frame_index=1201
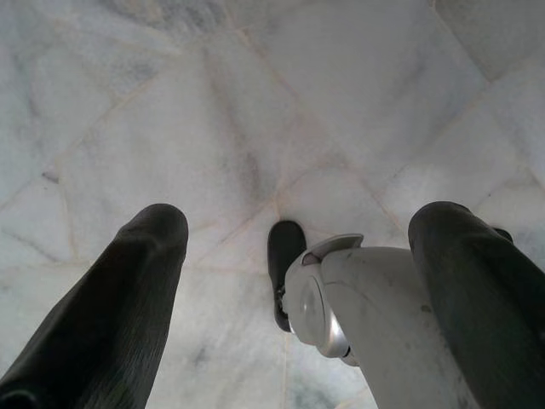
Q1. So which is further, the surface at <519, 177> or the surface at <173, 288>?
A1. surface at <519, 177>

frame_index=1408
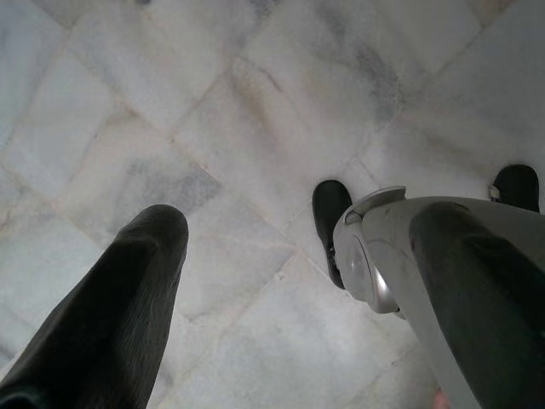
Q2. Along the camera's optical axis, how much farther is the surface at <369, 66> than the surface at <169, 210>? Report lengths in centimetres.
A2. 48.0

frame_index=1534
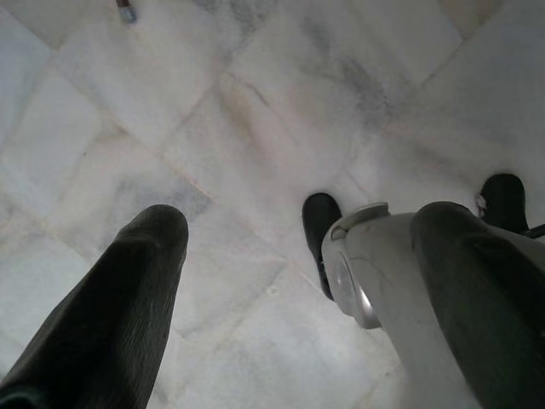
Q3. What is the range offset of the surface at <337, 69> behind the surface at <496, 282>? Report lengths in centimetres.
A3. 51.7

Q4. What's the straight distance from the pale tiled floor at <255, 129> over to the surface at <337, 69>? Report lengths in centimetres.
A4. 17.0

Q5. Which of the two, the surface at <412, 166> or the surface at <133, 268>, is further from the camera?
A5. surface at <412, 166>

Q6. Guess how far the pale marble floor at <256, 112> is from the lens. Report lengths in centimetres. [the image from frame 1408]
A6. 59.8

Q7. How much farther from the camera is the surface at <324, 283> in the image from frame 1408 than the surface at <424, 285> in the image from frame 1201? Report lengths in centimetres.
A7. 52.1

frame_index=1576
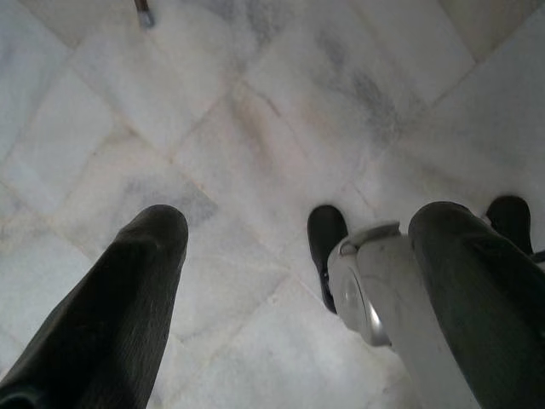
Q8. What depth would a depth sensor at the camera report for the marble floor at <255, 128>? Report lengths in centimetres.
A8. 60.6

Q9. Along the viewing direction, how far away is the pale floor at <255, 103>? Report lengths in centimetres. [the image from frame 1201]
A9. 59.6

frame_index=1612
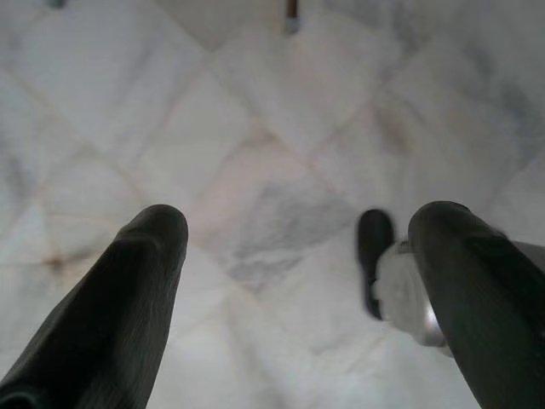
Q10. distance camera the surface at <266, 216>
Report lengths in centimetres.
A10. 62.3

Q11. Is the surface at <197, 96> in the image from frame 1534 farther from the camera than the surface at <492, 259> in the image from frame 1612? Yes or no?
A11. Yes.

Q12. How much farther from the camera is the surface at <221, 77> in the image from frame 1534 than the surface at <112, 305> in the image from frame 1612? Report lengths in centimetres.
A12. 53.8

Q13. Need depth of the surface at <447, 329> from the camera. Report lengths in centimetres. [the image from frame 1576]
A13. 8.3

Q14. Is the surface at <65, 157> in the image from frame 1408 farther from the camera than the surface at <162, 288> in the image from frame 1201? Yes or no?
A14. Yes.

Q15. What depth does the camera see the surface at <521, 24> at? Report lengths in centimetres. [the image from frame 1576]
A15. 56.8

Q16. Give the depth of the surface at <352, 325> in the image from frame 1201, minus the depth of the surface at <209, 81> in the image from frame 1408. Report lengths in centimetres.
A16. -40.8

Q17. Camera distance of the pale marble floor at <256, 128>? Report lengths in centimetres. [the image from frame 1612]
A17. 62.3

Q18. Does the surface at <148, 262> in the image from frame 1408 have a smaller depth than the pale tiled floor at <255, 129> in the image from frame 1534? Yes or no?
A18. Yes.

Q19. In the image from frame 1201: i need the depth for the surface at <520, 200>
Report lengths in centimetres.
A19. 61.4

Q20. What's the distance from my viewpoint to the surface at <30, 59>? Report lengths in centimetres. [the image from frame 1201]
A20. 58.9

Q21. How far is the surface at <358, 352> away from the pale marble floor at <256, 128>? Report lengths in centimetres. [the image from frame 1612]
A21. 43.5

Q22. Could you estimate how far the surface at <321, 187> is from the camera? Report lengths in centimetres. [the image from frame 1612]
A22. 61.7

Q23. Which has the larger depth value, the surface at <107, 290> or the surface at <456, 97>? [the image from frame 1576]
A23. surface at <456, 97>

